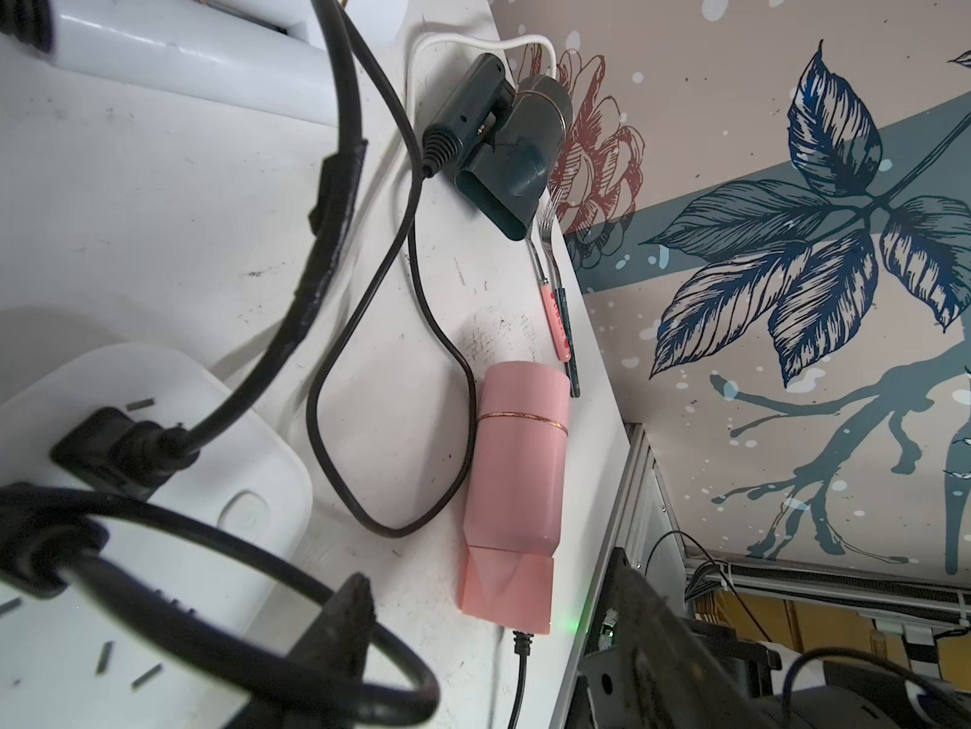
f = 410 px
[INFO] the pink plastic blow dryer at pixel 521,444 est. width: 6.1 cm.
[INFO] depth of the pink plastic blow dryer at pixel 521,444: 27.0 cm.
